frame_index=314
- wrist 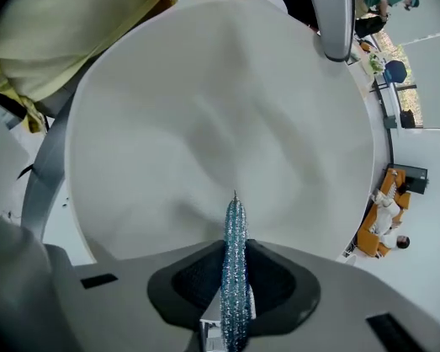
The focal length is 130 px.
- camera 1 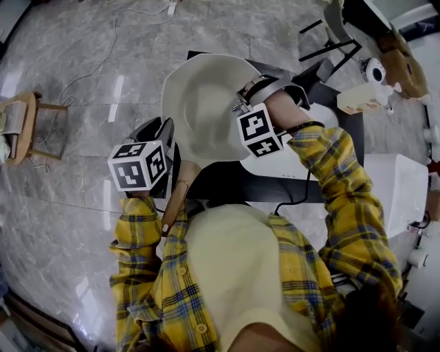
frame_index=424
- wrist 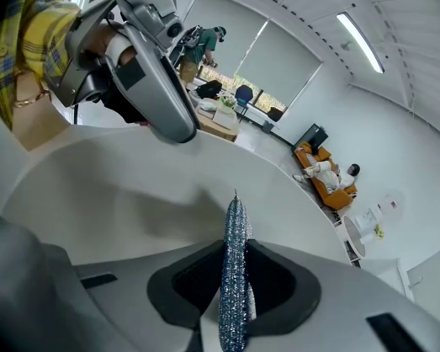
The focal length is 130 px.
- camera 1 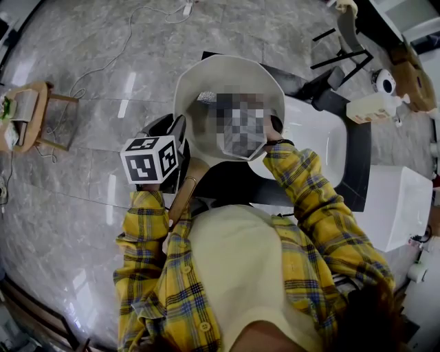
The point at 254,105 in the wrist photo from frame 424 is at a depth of 305.6 cm.
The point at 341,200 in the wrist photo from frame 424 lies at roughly 159.7 cm from the camera.
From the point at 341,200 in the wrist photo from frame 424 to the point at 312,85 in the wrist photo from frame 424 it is 280.6 cm.
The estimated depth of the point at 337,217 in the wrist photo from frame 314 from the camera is 12.8 cm.
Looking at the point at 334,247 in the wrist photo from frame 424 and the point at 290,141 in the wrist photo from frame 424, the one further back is the point at 290,141 in the wrist photo from frame 424.
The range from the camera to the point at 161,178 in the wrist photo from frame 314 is 16.7 cm.
